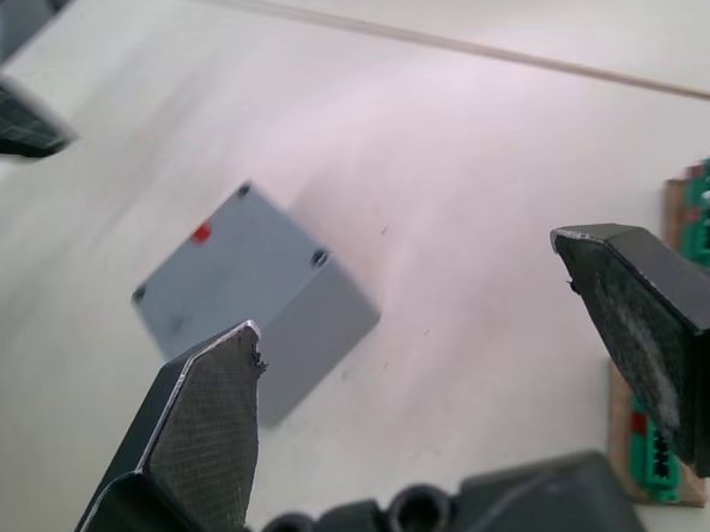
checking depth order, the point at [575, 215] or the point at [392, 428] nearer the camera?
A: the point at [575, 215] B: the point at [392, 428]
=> B
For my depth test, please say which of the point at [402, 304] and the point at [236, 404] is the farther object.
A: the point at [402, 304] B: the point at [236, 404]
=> A
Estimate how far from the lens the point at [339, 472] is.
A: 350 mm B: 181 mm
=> B
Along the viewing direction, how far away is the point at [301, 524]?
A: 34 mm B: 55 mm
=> B
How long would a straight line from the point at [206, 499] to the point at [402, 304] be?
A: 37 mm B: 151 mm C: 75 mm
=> B
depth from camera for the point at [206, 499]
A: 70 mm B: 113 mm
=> A
